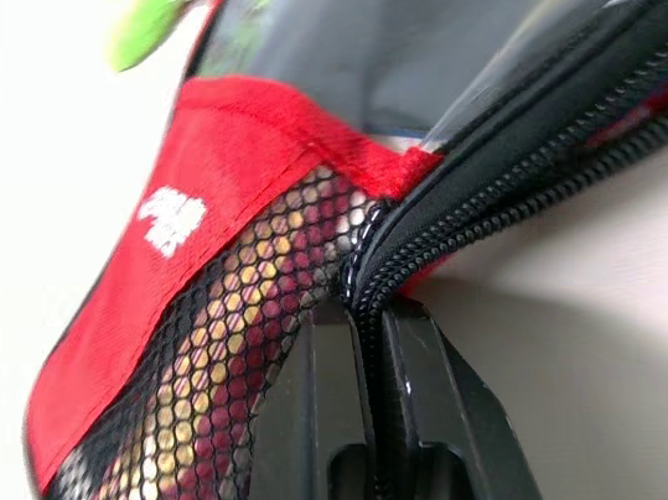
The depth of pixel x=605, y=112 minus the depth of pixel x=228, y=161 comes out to -4 centimeters.
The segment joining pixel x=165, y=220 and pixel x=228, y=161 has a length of 2 centimeters.
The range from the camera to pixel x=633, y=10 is 7 centimeters.
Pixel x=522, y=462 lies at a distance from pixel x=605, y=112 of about 5 centimeters.
